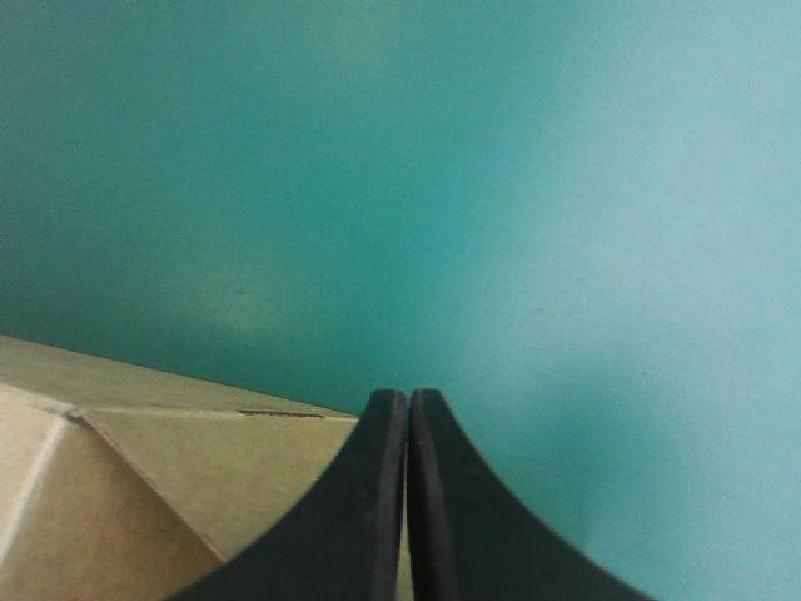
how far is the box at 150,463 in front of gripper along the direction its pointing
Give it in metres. 0.006 m
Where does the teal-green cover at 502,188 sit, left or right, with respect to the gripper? right
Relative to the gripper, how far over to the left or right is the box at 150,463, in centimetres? 5.4 cm left
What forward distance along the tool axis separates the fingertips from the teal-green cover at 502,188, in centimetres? 18.4 cm
